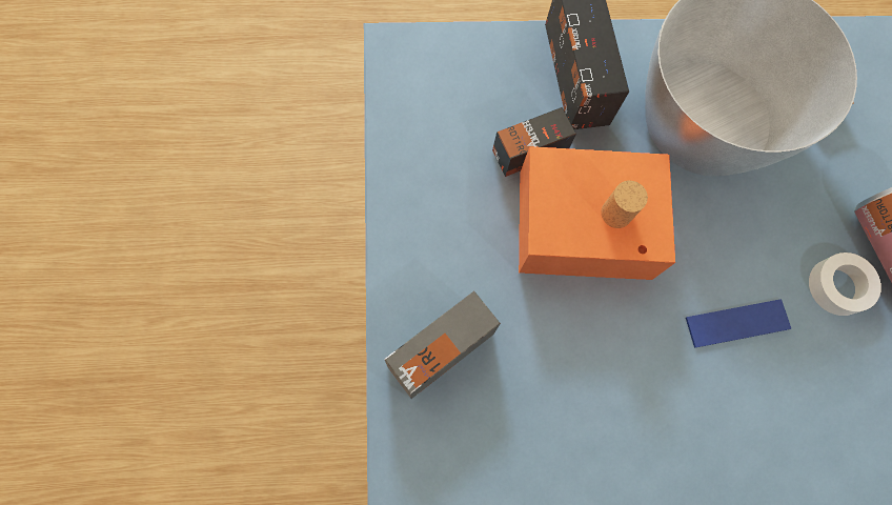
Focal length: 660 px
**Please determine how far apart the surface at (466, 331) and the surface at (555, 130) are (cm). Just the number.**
20

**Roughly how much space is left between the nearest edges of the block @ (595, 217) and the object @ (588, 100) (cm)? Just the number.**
5

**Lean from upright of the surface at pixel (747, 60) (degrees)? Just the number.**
18

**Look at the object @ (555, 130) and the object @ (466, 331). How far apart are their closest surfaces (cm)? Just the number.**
13

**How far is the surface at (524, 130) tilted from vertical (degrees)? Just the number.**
90

